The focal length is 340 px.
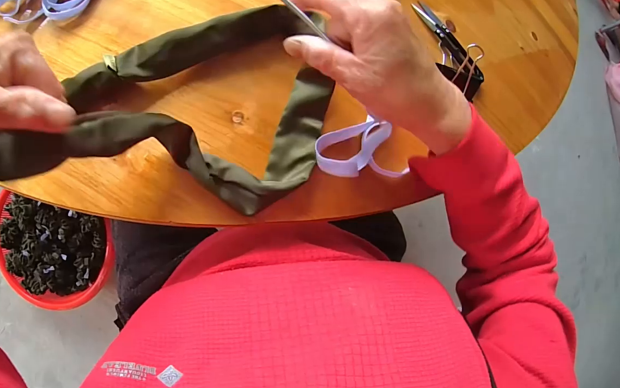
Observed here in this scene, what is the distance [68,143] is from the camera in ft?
0.50

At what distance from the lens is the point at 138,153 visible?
0.24 meters

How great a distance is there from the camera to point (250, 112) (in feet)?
0.86

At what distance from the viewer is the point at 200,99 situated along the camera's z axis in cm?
25.2

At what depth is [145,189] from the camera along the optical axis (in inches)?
9.51

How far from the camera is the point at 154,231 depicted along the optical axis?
426 mm

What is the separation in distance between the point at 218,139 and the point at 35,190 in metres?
0.17

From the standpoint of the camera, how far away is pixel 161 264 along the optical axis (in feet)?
1.35

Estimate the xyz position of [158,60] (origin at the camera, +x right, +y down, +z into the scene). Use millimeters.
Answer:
(-111, -105, 225)

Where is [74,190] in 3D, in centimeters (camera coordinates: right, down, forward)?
(-19.1, -0.4, 22.6)

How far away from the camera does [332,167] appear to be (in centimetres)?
24.7

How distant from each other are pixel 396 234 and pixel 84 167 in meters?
0.46

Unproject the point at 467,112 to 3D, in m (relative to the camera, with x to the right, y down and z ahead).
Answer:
(0.111, -0.053, 0.207)

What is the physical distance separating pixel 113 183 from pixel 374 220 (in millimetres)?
394

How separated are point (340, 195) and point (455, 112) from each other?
0.12 metres

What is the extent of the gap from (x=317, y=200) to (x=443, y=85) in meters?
0.13

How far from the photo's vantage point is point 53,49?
221 mm
